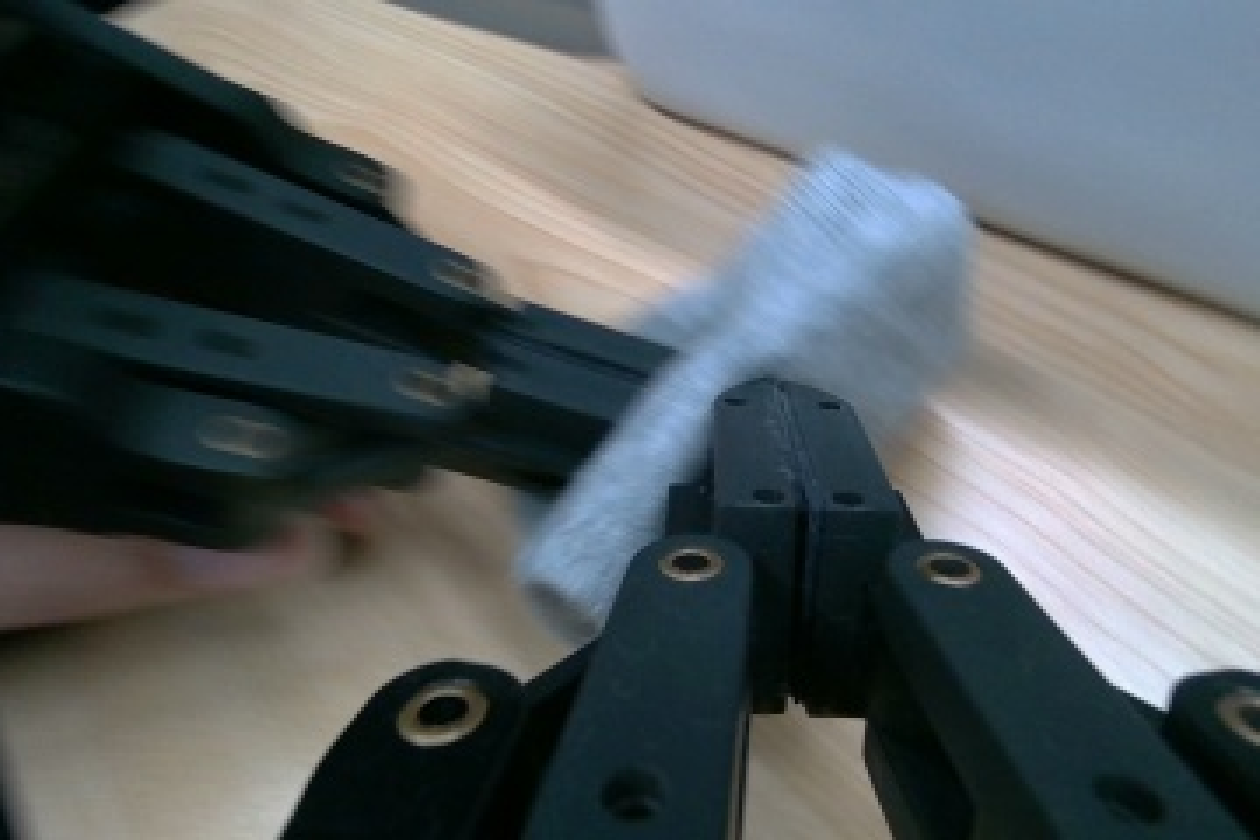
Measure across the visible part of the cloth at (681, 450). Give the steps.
Physical span ≈ 7.3 cm
Edge pixels: (530, 587), (959, 199)
Span in pixels = sqrt((959 - 530)^2 + (587 - 199)^2) = 578 px
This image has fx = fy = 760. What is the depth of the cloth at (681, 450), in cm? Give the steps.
Distance = focal length * physical span / span in pixels = 760 * 7.3 / 578 = 9.6 cm
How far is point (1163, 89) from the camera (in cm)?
12.4
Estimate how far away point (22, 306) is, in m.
0.088
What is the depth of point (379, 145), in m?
0.245
